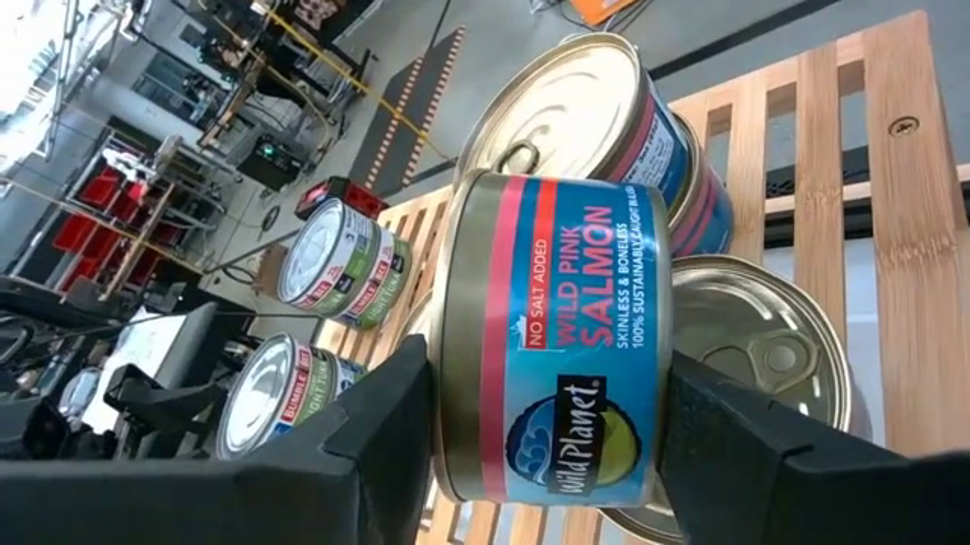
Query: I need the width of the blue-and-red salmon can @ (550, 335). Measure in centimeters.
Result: About 4.4 centimeters
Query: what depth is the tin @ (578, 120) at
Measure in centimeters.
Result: About 16.9 centimeters
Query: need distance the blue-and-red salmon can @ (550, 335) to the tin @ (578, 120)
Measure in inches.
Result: About 4.1 inches
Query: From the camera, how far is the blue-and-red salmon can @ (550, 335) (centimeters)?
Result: About 8.7 centimeters
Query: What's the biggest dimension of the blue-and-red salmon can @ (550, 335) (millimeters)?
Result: About 67 millimeters
